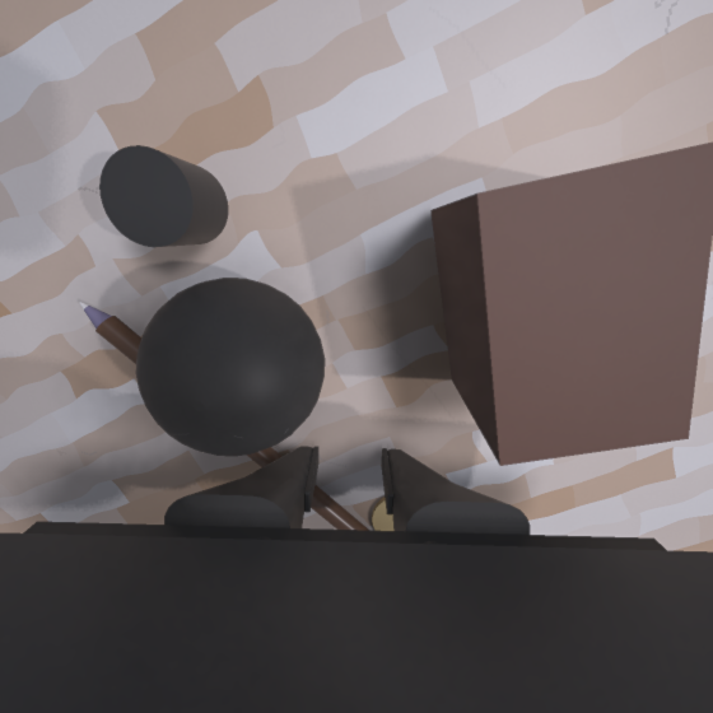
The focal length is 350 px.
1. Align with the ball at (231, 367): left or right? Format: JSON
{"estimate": "left"}
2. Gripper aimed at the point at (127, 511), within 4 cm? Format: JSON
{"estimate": false}
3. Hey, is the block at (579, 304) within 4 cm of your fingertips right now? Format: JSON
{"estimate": false}
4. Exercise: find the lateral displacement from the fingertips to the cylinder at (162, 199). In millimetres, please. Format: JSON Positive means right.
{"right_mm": -41}
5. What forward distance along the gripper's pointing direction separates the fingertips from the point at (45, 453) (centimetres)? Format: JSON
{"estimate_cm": 0.6}
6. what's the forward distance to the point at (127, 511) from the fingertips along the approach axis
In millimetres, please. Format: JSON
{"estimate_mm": 6}
